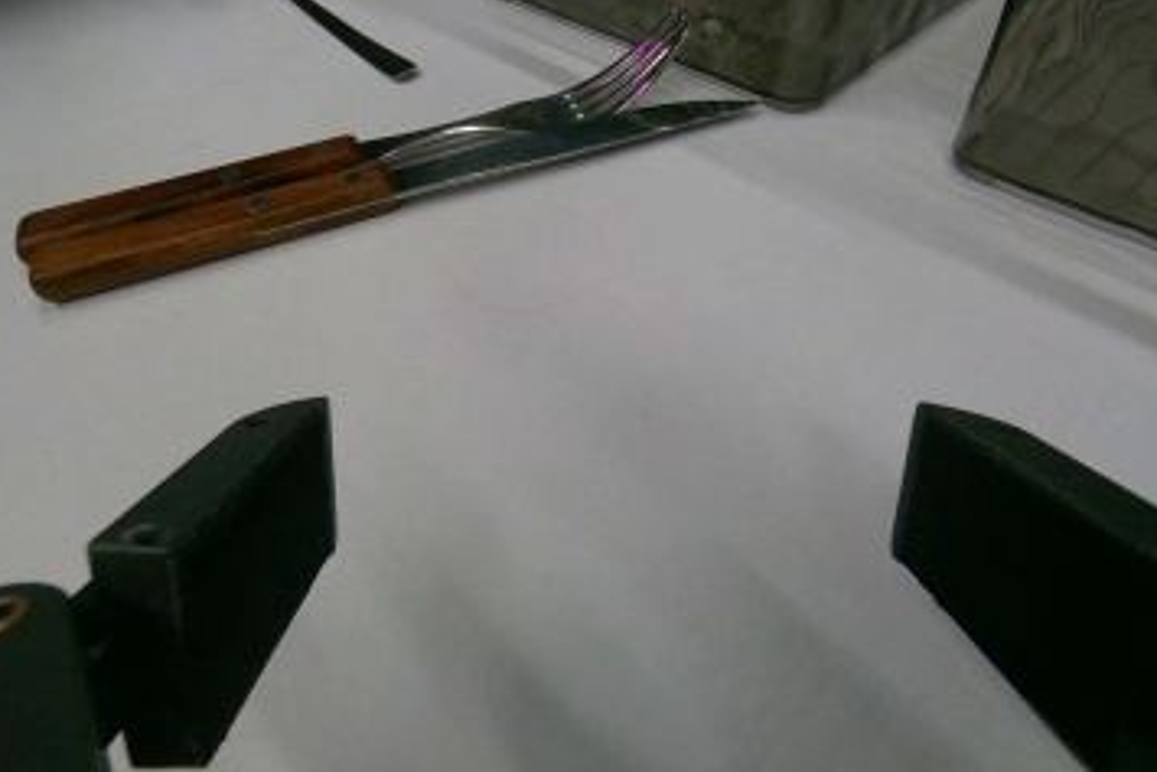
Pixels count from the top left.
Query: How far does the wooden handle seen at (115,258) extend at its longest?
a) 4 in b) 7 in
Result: a
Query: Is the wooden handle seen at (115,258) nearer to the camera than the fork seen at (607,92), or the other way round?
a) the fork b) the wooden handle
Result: b
